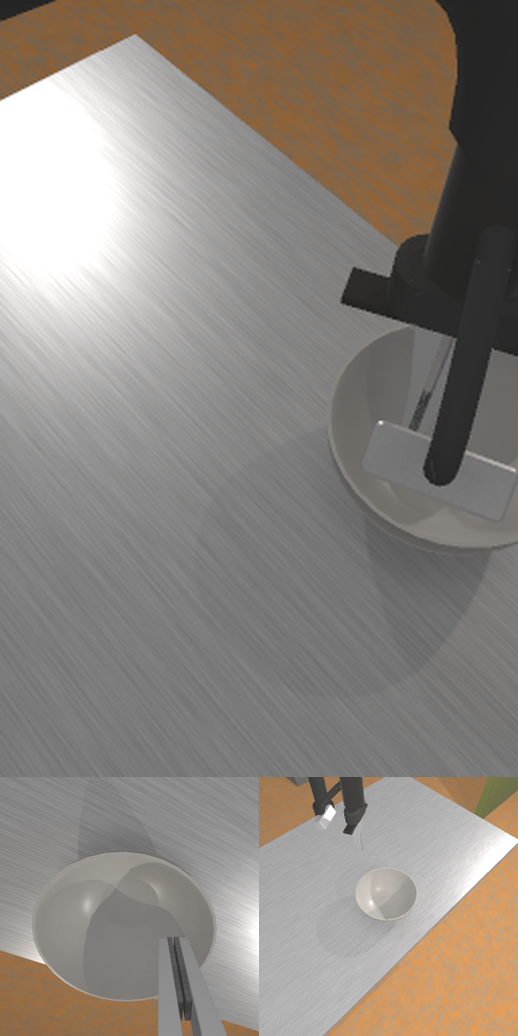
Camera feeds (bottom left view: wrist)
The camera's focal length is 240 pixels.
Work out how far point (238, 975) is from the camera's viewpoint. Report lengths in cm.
I'd estimate 37.2 centimetres.
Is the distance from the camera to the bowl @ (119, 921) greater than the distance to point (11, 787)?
Yes
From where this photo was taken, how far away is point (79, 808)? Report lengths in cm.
Approximately 26.2 centimetres.
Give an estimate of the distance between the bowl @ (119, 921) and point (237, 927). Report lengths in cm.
I get 16.7 centimetres.
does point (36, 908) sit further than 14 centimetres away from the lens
Yes
